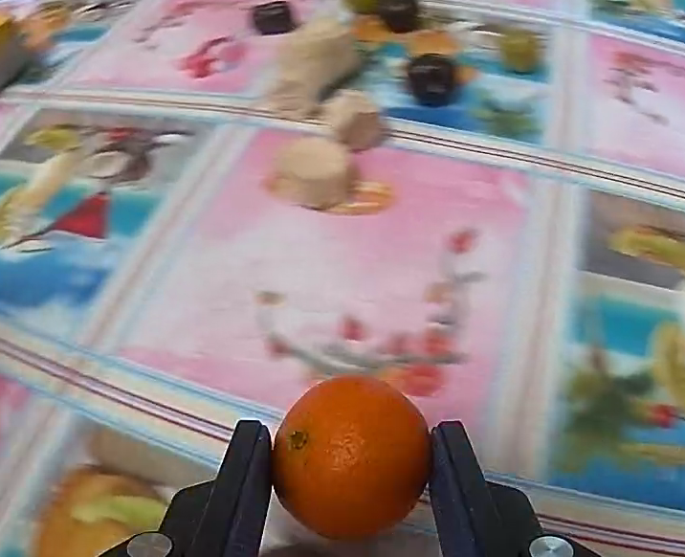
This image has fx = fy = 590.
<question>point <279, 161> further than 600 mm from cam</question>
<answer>No.</answer>
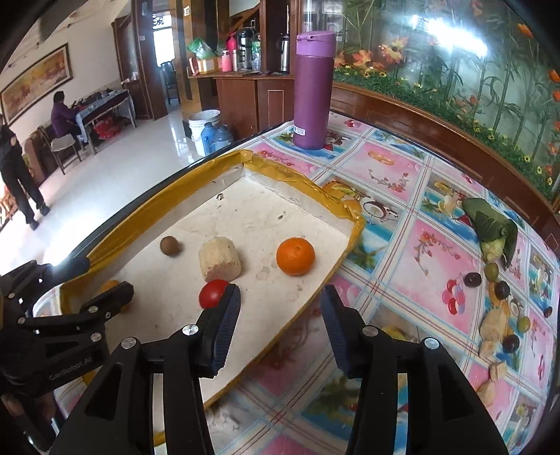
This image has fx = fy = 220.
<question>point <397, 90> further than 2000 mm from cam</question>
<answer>No.</answer>
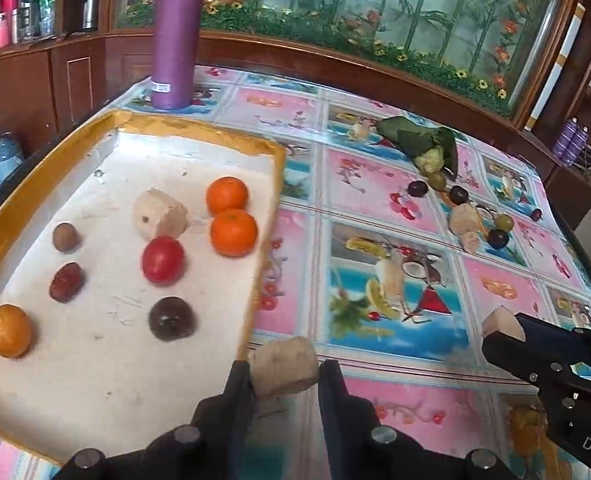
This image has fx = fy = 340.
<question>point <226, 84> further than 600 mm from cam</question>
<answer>No.</answer>
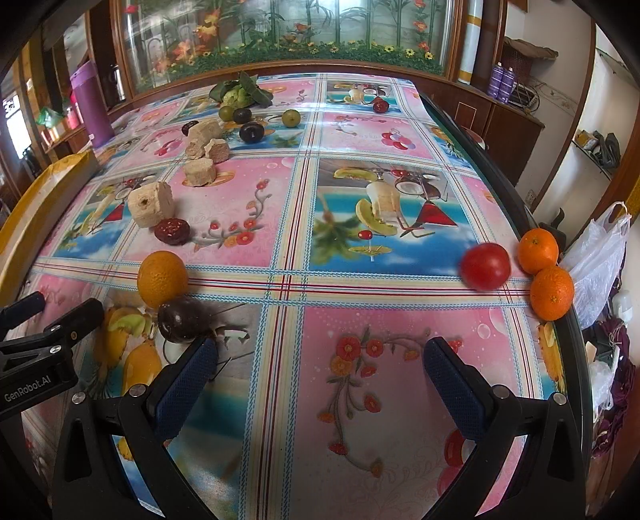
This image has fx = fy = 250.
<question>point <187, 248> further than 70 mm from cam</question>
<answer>Yes.</answer>
